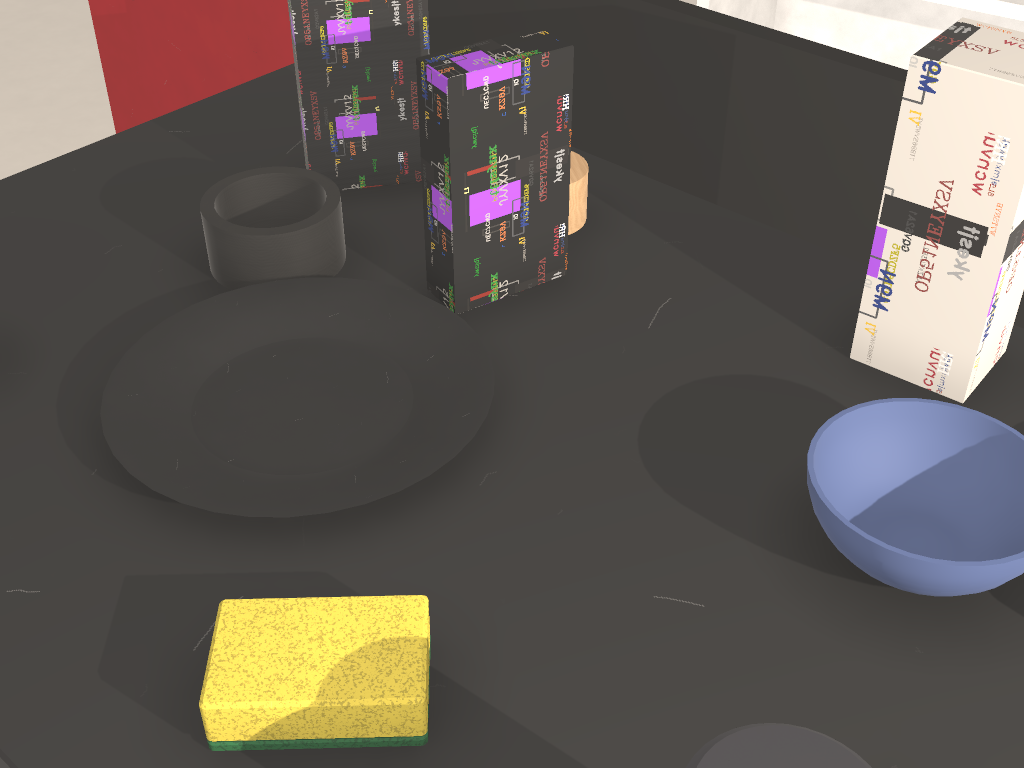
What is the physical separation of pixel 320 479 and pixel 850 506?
29.0cm

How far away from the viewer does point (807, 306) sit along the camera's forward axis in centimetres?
85.2

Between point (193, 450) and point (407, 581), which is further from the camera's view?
point (193, 450)

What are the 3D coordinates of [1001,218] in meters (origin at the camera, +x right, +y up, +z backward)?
(0.268, 0.090, -0.694)

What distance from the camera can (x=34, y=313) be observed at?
0.845m

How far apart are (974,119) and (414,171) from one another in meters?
0.444

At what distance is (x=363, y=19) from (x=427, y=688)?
20.29 inches

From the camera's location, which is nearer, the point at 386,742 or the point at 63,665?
the point at 386,742

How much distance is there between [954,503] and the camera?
688mm

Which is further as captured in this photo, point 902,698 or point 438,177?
point 438,177

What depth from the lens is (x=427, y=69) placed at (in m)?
0.758

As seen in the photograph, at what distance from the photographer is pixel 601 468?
0.722 meters

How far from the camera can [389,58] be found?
3.022 feet

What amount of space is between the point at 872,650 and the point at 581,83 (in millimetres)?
596

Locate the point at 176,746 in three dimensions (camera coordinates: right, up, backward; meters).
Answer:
(-0.151, -0.164, -0.573)

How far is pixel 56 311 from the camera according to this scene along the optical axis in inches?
33.34

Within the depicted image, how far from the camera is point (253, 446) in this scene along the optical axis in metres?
0.731
